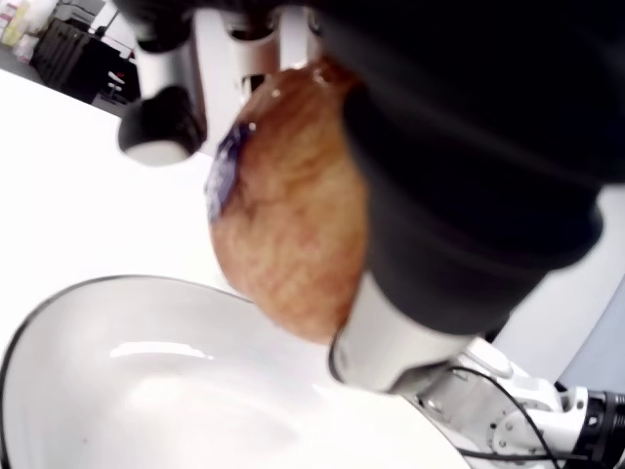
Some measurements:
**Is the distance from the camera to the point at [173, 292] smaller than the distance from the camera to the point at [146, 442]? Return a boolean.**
False

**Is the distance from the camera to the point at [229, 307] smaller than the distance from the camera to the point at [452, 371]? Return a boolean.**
True

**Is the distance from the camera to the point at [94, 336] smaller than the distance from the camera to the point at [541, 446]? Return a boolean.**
True

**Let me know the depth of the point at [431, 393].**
21.7 centimeters

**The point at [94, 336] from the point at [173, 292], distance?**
4.1 centimeters

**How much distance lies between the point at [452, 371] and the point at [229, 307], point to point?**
13.2 centimeters

